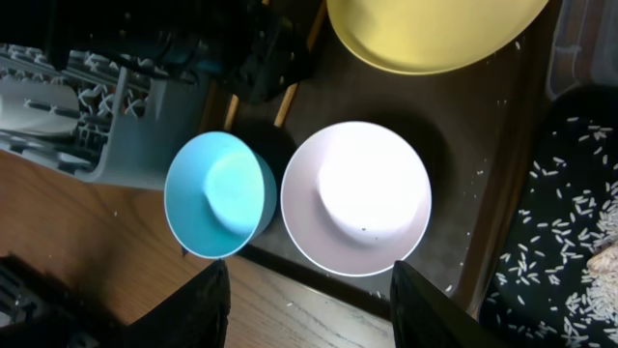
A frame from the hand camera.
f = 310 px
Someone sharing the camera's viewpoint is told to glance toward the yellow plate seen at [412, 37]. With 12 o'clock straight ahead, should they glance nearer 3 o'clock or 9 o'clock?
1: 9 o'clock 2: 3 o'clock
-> 2
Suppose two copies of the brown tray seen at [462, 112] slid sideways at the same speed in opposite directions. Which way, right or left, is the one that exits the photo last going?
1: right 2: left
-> 2
